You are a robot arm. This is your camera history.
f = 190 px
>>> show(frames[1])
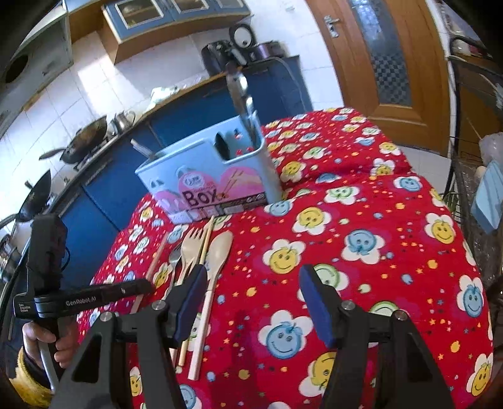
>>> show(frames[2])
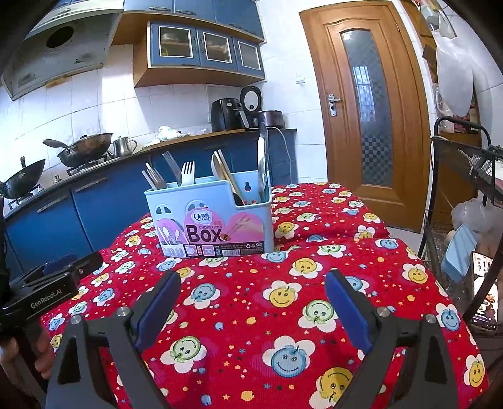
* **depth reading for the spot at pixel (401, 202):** 115.2 centimetres
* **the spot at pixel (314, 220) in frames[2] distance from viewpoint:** 32.9 centimetres
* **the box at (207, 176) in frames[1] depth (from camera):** 22.6 centimetres
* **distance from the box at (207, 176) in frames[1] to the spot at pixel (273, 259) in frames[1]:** 12.6 centimetres
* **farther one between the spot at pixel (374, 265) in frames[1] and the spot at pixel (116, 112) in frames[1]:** the spot at pixel (116, 112) in frames[1]
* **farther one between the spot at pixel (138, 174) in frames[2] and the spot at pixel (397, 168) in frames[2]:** the spot at pixel (397, 168) in frames[2]
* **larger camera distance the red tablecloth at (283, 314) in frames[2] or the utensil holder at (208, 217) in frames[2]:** the utensil holder
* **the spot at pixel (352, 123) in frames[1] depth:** 31.9 centimetres
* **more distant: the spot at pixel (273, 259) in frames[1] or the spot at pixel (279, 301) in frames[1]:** the spot at pixel (273, 259) in frames[1]
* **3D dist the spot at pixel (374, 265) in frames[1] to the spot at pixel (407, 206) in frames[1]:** 8.2 centimetres
